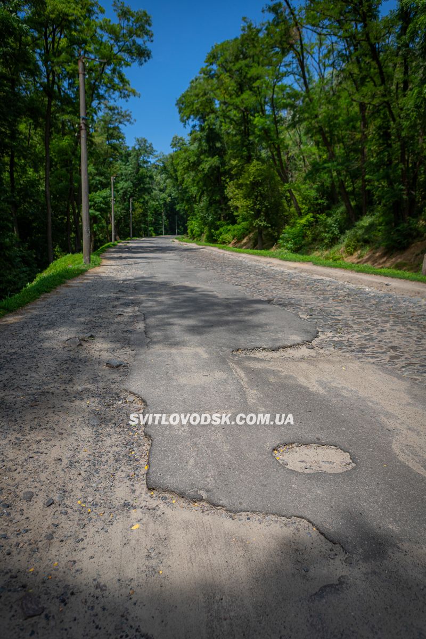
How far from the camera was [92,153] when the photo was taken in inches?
980

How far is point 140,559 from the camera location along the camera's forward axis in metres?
1.70

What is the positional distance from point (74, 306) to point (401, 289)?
312 inches

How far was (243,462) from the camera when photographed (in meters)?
2.38

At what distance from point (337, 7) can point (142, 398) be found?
1877 cm

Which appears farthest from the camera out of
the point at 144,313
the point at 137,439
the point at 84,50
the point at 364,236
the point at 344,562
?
the point at 84,50

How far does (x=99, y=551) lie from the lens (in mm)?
1736

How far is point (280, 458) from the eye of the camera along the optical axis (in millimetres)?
2430

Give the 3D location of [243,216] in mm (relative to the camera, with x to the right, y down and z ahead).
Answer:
(2330, -7839, 29234)

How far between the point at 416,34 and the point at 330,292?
982cm

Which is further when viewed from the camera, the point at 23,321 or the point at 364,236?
the point at 364,236

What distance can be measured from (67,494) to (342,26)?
20249 millimetres

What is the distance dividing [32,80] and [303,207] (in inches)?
672

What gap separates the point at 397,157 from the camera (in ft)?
50.9

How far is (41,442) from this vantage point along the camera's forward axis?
256 cm

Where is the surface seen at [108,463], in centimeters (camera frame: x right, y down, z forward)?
(-64, 88, 237)

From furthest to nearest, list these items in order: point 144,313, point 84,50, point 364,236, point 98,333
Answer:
point 84,50, point 364,236, point 144,313, point 98,333

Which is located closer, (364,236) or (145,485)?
(145,485)

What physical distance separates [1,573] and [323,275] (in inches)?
507

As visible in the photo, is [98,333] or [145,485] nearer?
[145,485]

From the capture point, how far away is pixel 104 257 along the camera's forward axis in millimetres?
21281

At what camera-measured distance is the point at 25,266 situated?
21.0 meters

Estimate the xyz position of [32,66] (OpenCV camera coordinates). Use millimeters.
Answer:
(-8910, -12453, 18938)
